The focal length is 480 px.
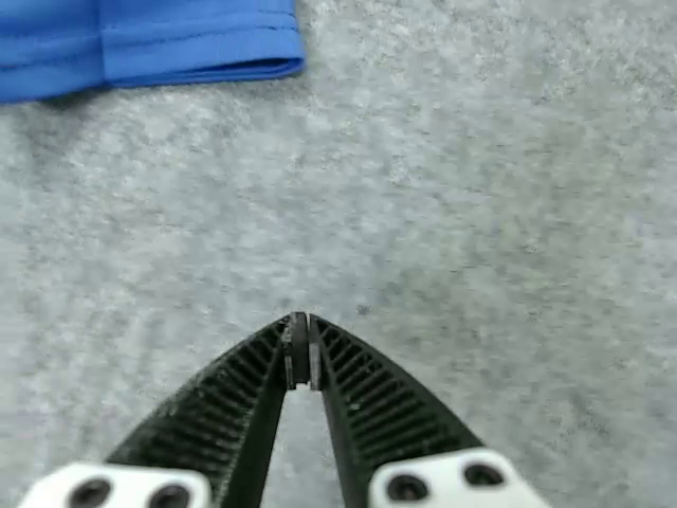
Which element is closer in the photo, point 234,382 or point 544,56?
point 234,382

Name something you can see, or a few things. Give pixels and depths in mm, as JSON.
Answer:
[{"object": "folded blue shirt", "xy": [148, 42], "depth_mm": 163}]

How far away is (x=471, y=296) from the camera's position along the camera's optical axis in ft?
0.597

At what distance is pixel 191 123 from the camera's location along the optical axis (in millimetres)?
176

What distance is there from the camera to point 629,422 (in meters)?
0.181

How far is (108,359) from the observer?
169 millimetres

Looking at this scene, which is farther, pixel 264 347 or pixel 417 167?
pixel 417 167

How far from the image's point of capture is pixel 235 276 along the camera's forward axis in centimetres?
17.4

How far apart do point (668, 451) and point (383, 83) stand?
0.176 m

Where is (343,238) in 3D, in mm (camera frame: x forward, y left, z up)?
(179, -7, 4)

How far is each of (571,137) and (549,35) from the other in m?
0.041

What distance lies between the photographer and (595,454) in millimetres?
179

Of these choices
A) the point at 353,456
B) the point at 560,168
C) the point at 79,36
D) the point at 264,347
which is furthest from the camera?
the point at 560,168

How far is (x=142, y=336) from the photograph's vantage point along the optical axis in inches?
6.71

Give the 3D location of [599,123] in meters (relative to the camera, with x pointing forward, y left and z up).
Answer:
(0.193, -0.109, 0.050)

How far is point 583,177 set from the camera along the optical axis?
7.49 inches

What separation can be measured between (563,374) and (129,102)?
18.9 cm

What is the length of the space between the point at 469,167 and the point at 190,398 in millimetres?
136
